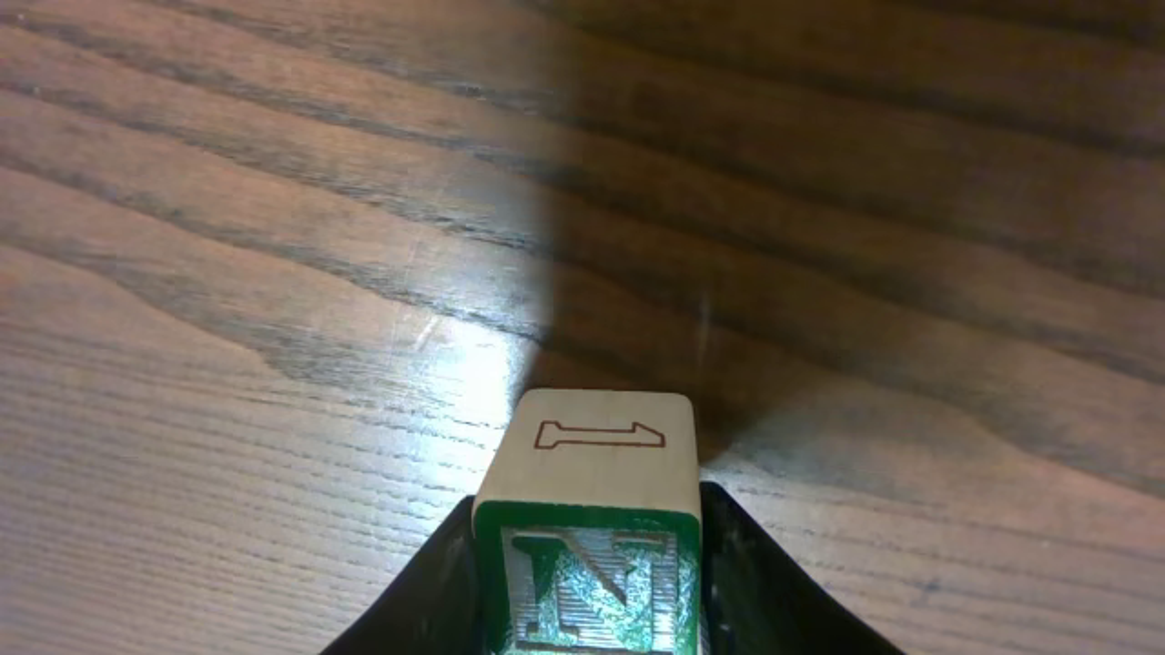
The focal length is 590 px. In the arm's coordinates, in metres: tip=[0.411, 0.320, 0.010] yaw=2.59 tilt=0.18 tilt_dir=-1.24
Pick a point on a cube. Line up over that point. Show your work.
Cube: at (588, 497)
Where the gripper would land: (574, 541)
Error right in the image ≈ 0.004 m
Error up in the image ≈ 0.017 m
Image right, in the arm's axes = (cos(yaw), sin(yaw)) = (cos(2.59), sin(2.59)) = (-0.852, 0.524)
Image up, in the arm's axes = (-sin(yaw), cos(yaw)) = (-0.524, -0.852)
Move = error right · image right + error up · image up = 0.004 · (-0.852, 0.524) + 0.017 · (-0.524, -0.852) = (-0.012, -0.012) m
New position = tip + move = (0.411, 0.320) + (-0.012, -0.012) = (0.399, 0.308) m
Length of the move = √((-0.012)² + (-0.012)²) = 0.017 m
Lined up already (within 0.02 m)? 0.017 < 0.02, so yes
